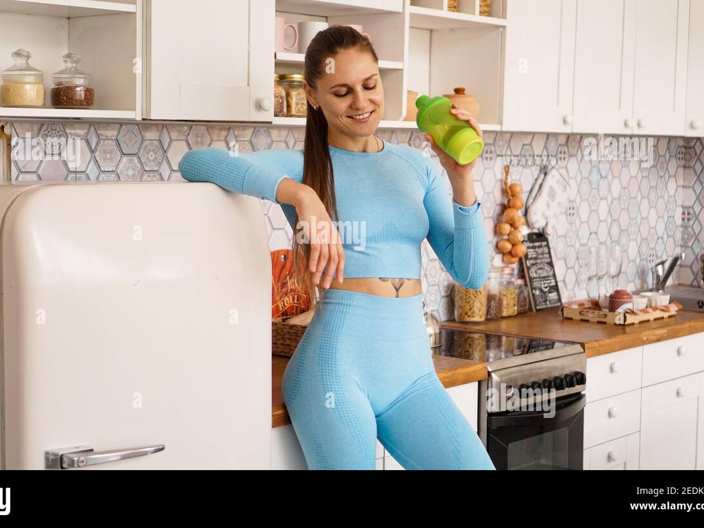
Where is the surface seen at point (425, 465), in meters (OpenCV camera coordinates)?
(0.15, 0.42, 2.06)

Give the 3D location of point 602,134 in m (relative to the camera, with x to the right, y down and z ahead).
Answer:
(1.04, -0.54, 4.16)

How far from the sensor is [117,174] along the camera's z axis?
2611mm

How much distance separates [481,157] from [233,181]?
1.96 metres

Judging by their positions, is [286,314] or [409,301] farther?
[286,314]

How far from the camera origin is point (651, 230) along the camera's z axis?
15.0ft

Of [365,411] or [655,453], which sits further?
[655,453]

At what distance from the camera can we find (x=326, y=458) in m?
2.04

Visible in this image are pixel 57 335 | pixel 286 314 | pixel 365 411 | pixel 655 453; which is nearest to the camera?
pixel 57 335

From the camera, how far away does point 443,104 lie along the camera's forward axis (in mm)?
2096

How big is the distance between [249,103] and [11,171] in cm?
59

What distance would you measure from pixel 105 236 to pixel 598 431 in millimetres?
2041

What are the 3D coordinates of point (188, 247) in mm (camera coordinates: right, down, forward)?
(-302, -30, 1837)

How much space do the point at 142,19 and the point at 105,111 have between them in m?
0.22

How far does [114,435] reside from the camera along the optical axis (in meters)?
1.74

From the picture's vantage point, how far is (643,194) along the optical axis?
4521 mm

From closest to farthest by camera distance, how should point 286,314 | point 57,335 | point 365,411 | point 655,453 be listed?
point 57,335, point 365,411, point 286,314, point 655,453

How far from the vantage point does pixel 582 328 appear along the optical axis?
3.50 metres

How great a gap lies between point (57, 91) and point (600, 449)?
2.05 meters

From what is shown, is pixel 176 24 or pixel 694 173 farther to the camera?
pixel 694 173

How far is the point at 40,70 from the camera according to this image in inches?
90.8

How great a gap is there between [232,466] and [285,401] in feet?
0.85

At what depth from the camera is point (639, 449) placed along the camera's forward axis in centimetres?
344
